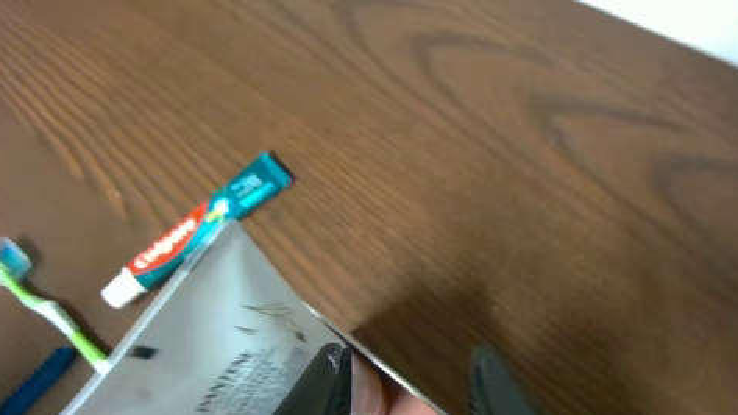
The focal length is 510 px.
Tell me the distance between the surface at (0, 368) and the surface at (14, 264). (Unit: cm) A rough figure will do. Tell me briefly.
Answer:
I get 7 centimetres.
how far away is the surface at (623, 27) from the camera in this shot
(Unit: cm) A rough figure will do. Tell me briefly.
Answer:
Roughly 37 centimetres.
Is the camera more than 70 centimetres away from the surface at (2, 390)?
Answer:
no
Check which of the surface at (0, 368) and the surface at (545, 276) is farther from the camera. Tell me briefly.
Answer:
The farther one is the surface at (0, 368).
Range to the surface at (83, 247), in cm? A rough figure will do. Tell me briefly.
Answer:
I'd estimate 39 centimetres.
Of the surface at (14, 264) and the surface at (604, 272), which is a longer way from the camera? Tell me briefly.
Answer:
That's the surface at (14, 264).
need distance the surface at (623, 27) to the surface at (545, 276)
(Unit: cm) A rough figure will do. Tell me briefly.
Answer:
Just about 21 centimetres.
